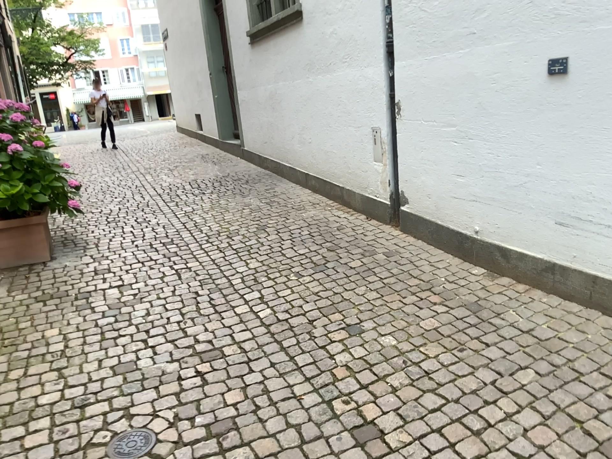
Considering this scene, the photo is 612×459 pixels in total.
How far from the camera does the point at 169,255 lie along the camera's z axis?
414 centimetres

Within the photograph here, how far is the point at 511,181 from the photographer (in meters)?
2.91

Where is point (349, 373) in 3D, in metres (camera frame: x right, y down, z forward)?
(0.23, 0.67, 2.37)

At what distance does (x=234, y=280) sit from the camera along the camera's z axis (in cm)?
358

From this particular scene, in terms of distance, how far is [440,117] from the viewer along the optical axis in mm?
3379

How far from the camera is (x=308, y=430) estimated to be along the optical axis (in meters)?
2.05

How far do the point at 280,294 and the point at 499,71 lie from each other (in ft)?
6.09

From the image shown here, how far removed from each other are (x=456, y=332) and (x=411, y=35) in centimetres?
208

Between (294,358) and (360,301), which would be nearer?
(294,358)

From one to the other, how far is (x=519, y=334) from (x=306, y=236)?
209 cm

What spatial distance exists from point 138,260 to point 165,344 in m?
1.47

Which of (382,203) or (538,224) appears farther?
(382,203)

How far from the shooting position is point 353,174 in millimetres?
4727

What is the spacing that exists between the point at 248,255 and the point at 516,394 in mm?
2357

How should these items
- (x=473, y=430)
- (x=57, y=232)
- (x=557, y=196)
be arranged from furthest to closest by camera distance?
(x=57, y=232)
(x=557, y=196)
(x=473, y=430)

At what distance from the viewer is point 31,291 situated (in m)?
3.61

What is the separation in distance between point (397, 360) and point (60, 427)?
4.97 feet

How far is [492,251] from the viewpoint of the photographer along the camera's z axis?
3.15 meters

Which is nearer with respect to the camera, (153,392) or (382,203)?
(153,392)

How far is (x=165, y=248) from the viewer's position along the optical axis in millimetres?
4316

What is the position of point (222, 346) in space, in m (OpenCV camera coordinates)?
(-0.42, 0.63, 2.72)

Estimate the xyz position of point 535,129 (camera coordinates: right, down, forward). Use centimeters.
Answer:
(125, -53, 269)

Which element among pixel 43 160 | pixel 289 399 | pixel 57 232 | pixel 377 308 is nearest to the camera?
pixel 289 399
